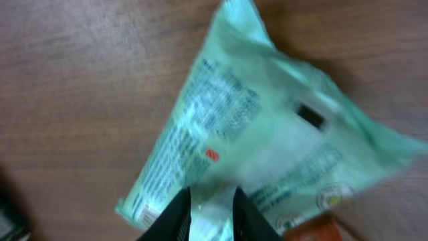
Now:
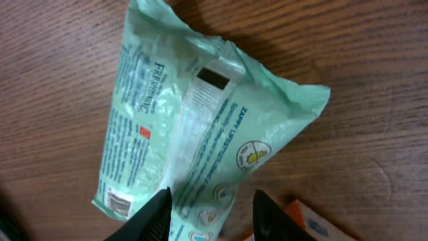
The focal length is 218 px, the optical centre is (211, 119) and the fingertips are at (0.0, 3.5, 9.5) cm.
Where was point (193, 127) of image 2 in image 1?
[277, 161]
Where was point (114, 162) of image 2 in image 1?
[161, 180]
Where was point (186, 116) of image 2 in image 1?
[271, 150]
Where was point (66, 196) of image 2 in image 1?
[83, 192]
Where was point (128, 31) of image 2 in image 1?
[216, 47]
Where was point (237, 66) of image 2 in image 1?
[331, 103]
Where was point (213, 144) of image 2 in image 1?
[295, 179]
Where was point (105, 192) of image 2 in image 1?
[139, 207]
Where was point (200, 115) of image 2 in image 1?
[290, 152]
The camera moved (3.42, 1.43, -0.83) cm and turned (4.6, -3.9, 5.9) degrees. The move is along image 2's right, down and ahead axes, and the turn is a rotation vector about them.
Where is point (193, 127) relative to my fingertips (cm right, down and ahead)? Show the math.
Match in image 1: (277, 161)
Lens distortion: small
With the camera's turn undone = (277, 161) rotated by (-4.6, 3.9, -5.9) degrees = (300, 173)
Parallax in x = 300 - 193 = 107 px
Pixels from centre = 300 - 211 = 89 px
Depth = (focal length * move right - pixels from centre * move ahead) / parallax = (218 * 3.42 - 89 * (-0.83)) / 107 = (745.56 - (-73.87)) / 107 = 819.43 / 107 = 7.7 cm
Right of the camera = (x - centre x) * depth / focal length = (193 - 211) * 7.7 / 218 = -0.6 cm
Down from the camera = (y - centre y) * depth / focal length = (127 - 119) * 7.7 / 218 = 0.3 cm
From the fingertips = (right, down, depth) - fingertips = (-0.6, 0.3, 7.7) - (0.0, 3.5, 9.5) = (-0.6, -3.2, -1.8) cm
If I closed now, would that point be between the fingertips? no
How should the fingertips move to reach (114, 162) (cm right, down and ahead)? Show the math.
Match in image 1: (161, 180)
Lens distortion: small
With the camera's turn undone = (161, 180) rotated by (-4.6, 3.9, -5.9) degrees = (183, 203)
Parallax in x = 183 - 114 = 69 px
Pixels from centre = 183 - 211 = -28 px
Depth = (focal length * move right - pixels from centre * move ahead) / parallax = (218 * 3.42 - (-28) * (-0.83)) / 69 = (745.56 - 23.24) / 69 = 722.32 / 69 = 10.5 cm
Right of the camera = (x - centre x) * depth / focal length = (114 - 211) * 10.5 / 218 = -4.7 cm
Down from the camera = (y - centre y) * depth / focal length = (162 - 119) * 10.5 / 218 = 2.1 cm
From the fingertips = (right, down, depth) - fingertips = (-4.7, 2.1, 10.5) - (0.0, 3.5, 9.5) = (-4.7, -1.4, 1.0) cm
If I closed now, would that point be between the fingertips? maybe
